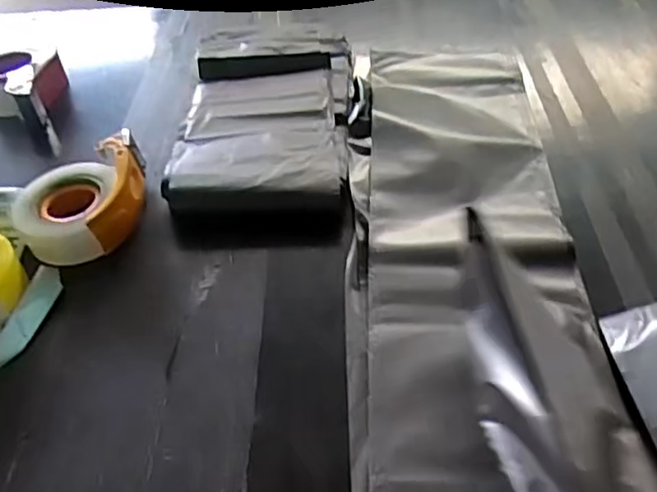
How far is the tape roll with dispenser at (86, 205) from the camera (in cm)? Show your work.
Opposite edges: (21, 241), (144, 170)
Actual span ≈ 16.8 cm
Span in the image = √((144 - 21)² + (241 - 170)²) = 142 px
Focal length ≈ 650 px
Distance = focal length · actual span / span in the image = 650 · 16.8 / 142 = 76.9 cm
